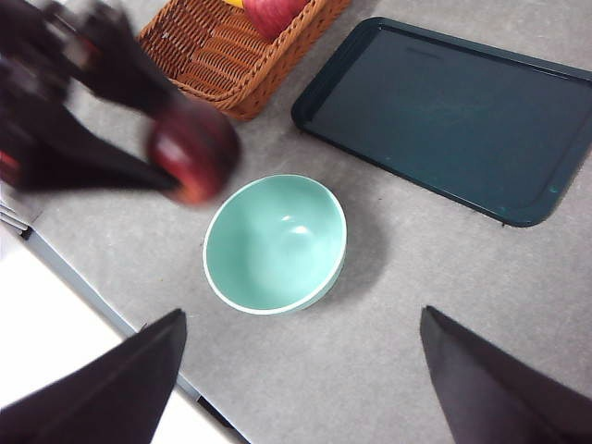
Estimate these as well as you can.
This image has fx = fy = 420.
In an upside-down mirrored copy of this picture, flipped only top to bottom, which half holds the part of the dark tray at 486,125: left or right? right
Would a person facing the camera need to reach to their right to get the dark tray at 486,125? no
